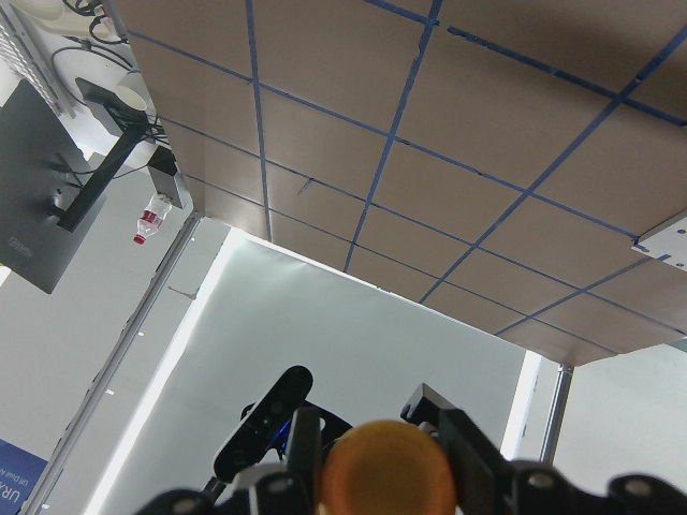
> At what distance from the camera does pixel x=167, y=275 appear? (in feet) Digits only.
4.6
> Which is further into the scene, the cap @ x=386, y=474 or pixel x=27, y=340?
pixel x=27, y=340
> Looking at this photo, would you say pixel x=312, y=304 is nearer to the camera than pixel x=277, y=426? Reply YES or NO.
NO.
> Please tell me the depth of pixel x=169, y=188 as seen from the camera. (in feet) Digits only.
4.7
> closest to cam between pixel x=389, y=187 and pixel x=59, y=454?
pixel x=389, y=187
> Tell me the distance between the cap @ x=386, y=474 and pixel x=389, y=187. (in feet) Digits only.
2.8
